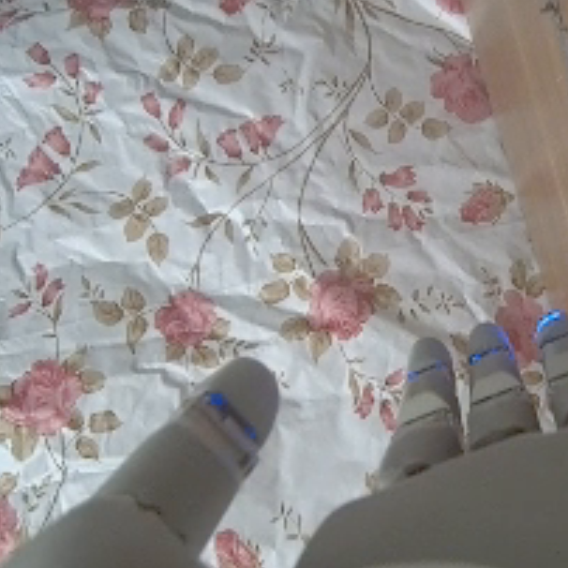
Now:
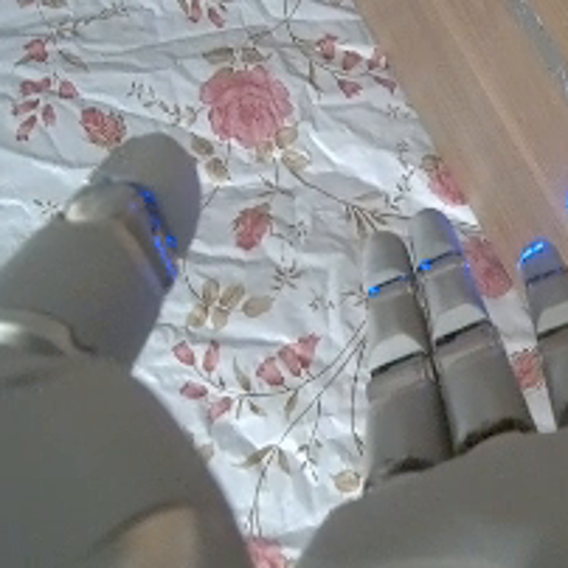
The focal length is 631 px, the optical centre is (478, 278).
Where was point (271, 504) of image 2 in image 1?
[213, 266]
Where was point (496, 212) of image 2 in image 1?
[486, 38]
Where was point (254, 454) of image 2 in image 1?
[204, 216]
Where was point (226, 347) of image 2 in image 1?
[191, 108]
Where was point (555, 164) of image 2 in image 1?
out of view
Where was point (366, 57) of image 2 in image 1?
out of view
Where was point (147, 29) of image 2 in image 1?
out of view
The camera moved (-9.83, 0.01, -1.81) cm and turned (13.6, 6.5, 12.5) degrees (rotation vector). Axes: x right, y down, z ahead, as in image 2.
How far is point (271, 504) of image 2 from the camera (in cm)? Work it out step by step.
In image 1: (213, 266)
Lens distortion: small, but non-square pixels can throw off triangulation
Depth by eye ≈ 48.9 cm
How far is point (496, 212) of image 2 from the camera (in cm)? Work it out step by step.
In image 1: (486, 38)
Lens distortion: small, but non-square pixels can throw off triangulation
Depth by eye ≈ 54.1 cm
